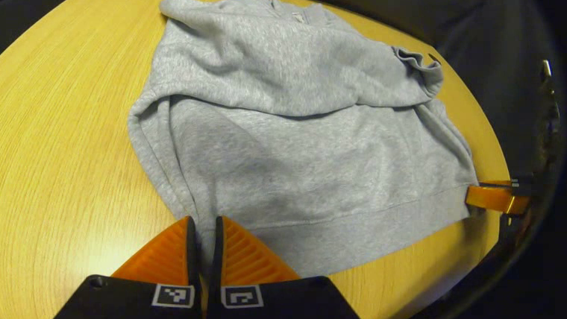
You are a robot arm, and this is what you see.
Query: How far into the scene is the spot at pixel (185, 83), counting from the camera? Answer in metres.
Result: Close to 0.171 metres.
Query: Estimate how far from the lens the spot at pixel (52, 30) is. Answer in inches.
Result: Its depth is about 6.3 inches.
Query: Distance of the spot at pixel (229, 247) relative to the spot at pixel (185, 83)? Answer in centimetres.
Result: Looks like 14.5 centimetres.
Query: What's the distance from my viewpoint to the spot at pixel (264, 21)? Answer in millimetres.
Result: About 195 millimetres.
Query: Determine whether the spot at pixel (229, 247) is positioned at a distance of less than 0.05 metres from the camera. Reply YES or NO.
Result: NO
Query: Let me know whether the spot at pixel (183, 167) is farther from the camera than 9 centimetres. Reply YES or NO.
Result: YES
